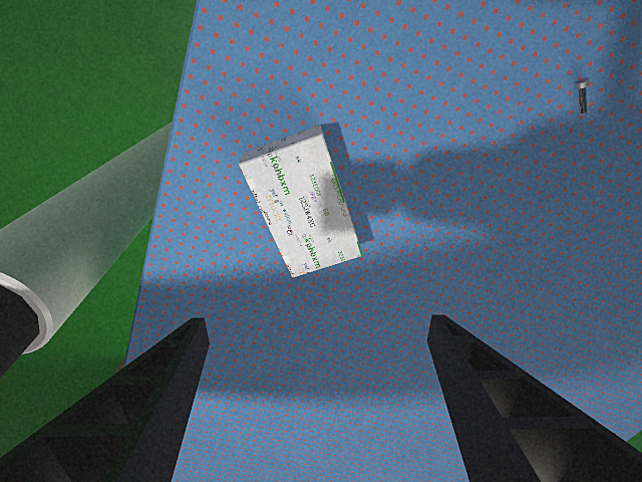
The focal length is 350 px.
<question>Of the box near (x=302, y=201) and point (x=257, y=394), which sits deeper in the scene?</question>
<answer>point (x=257, y=394)</answer>
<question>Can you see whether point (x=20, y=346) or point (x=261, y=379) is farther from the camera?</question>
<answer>point (x=261, y=379)</answer>
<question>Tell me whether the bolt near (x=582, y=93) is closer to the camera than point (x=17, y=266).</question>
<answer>yes</answer>
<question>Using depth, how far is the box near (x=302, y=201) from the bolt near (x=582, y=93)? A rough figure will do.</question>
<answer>19 centimeters</answer>
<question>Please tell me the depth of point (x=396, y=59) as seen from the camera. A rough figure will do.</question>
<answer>21 centimeters</answer>
